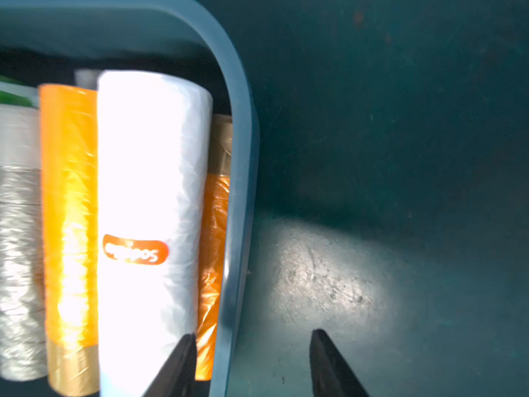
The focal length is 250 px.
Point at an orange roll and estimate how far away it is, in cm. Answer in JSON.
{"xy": [212, 245], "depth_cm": 12.0}
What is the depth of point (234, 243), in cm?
10.2
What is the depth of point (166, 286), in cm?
10.1
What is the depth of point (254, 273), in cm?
18.2
